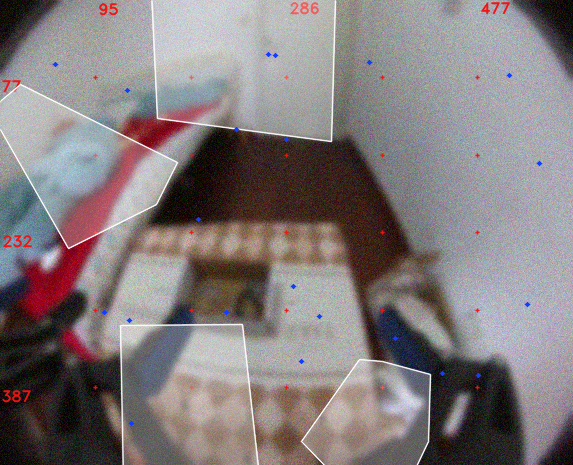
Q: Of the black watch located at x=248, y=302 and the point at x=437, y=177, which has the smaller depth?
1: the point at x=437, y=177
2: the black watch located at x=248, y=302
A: 2
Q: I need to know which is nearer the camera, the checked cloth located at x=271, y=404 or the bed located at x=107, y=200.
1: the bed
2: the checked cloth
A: 2
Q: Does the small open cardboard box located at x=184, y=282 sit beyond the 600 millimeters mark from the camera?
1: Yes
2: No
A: 2
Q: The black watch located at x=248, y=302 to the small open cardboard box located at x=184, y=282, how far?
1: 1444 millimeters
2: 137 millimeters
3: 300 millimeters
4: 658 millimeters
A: 2
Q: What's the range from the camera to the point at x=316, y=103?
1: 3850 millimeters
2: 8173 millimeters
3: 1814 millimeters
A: 3
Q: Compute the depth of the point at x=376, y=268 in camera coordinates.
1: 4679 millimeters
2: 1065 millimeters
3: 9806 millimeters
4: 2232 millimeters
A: 2
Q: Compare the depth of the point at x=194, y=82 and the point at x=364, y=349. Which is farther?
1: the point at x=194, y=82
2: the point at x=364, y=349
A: 1
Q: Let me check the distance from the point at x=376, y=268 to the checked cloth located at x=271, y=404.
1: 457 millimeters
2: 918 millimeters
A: 2
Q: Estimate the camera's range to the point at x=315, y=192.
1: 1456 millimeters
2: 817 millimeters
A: 1
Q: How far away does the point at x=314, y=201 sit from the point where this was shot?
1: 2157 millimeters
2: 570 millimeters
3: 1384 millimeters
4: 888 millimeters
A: 3
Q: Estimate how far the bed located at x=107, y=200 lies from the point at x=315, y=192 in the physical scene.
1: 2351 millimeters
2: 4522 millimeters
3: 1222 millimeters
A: 3
